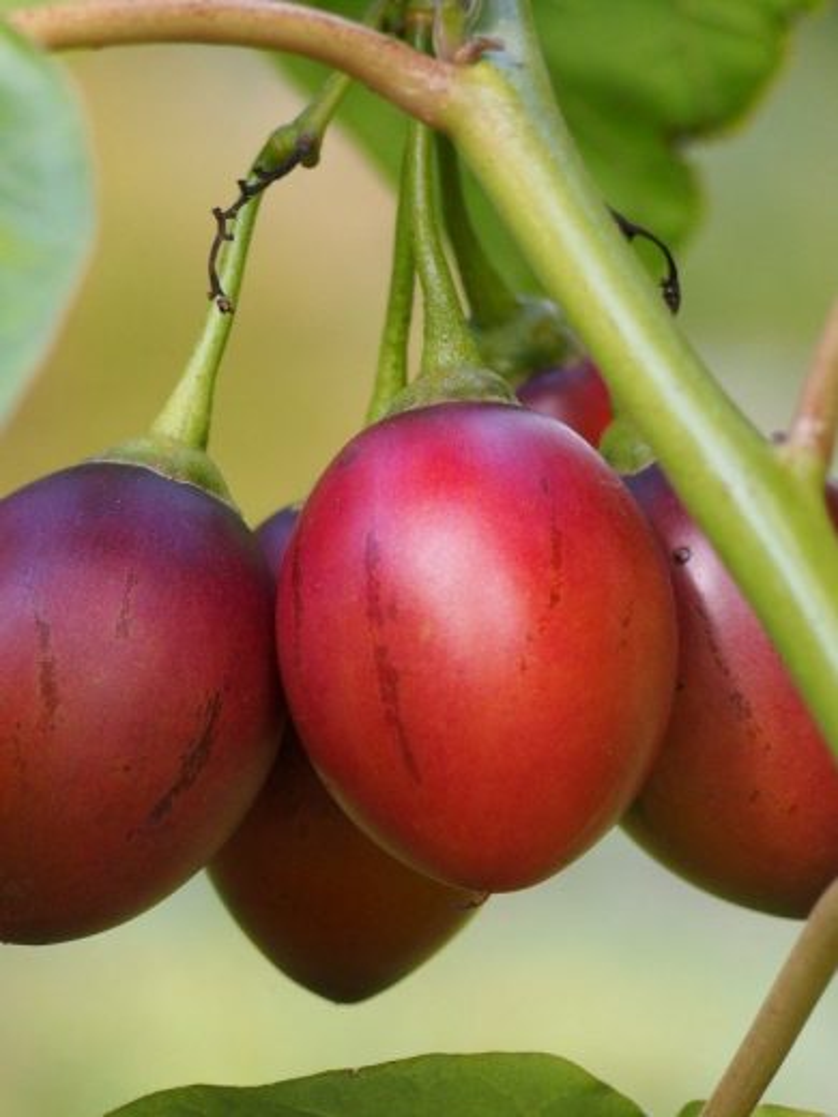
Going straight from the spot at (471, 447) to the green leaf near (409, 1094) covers 10.6 centimeters.
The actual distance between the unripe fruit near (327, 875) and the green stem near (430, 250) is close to 7.7 centimeters.
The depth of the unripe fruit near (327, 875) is 43.7 centimeters.
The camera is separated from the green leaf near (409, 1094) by 46.5 centimeters.
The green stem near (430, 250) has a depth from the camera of 43.5 centimeters.
